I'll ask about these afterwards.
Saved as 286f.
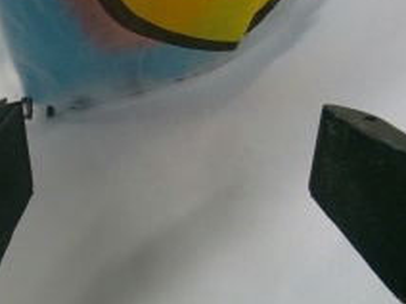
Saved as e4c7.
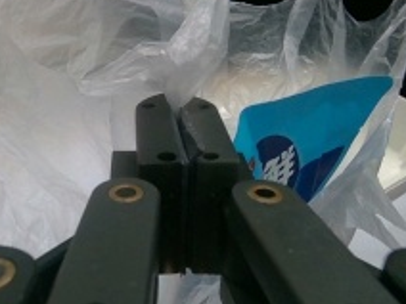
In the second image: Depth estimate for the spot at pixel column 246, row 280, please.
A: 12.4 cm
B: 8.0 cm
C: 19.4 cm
B
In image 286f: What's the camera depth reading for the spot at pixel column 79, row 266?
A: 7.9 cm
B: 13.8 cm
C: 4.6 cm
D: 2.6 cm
B
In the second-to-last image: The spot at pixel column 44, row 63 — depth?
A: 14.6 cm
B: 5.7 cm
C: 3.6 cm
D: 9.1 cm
A
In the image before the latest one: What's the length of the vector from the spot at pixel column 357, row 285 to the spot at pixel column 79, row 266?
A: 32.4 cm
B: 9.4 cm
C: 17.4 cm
B
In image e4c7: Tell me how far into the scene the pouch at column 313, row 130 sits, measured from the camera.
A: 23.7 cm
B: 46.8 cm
A
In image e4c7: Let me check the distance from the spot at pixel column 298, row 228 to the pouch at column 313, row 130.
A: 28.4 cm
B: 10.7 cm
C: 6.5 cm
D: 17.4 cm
D
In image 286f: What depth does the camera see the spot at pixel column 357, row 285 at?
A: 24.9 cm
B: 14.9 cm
B
